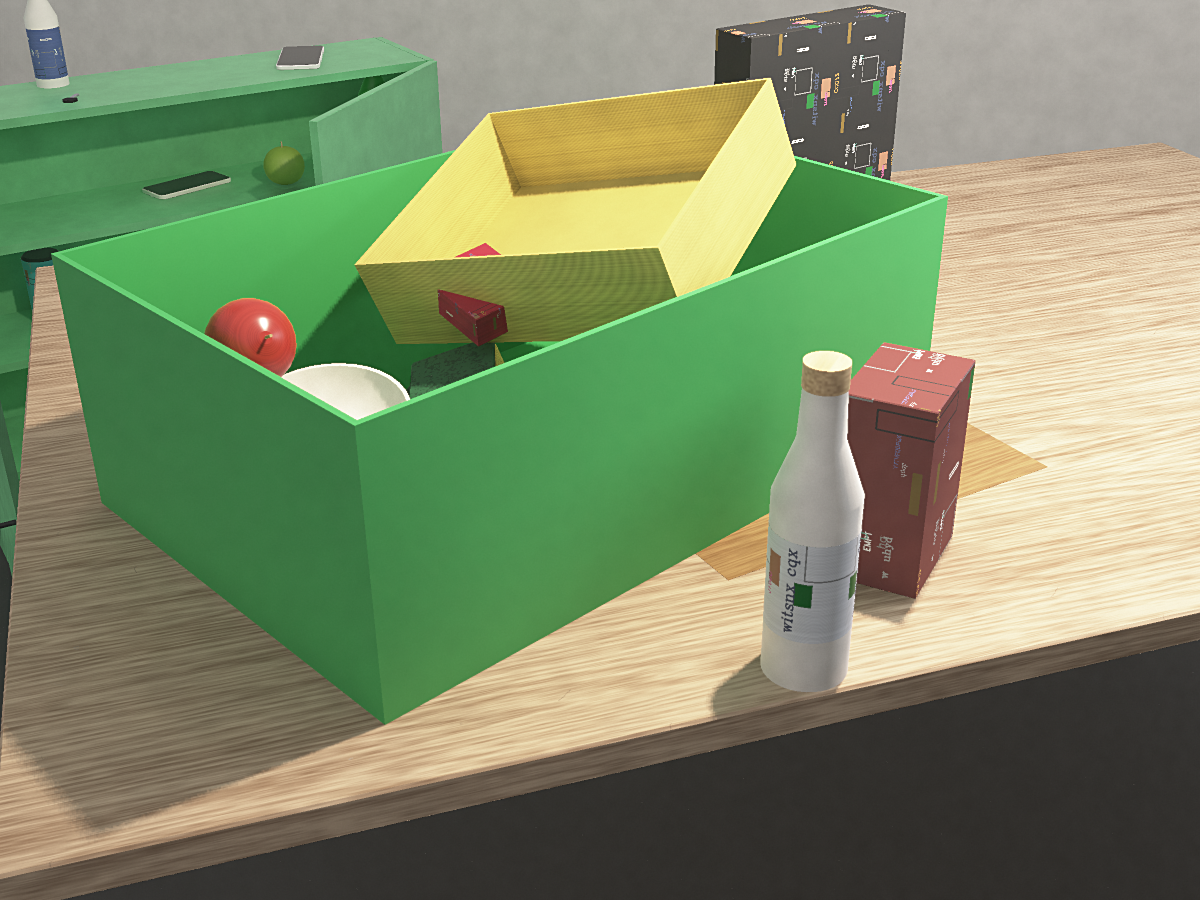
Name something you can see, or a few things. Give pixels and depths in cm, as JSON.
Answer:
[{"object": "bottle", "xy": [814, 538], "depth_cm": 88.3}, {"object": "box", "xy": [907, 460], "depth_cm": 98.9}]

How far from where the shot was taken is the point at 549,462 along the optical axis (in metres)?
0.937

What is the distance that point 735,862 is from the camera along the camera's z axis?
1.883 metres

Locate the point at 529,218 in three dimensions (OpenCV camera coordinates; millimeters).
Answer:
(-65, -212, 1280)

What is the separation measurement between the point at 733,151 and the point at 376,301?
31.9 centimetres

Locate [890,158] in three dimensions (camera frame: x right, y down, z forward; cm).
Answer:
(30.3, -30.4, 145.6)

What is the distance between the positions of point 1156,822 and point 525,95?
2490mm

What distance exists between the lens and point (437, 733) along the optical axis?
0.906 metres

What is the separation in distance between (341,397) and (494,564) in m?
0.250

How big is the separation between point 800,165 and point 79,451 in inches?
27.48

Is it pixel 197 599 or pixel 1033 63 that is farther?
pixel 1033 63

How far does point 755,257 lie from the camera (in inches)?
53.07

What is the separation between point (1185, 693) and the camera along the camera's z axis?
2.195m

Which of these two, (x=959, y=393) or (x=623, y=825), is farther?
(x=623, y=825)

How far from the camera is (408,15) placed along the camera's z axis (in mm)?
3682

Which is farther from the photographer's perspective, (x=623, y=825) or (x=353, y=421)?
(x=623, y=825)

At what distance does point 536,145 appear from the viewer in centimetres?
129.4

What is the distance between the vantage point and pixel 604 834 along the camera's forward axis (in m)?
1.931
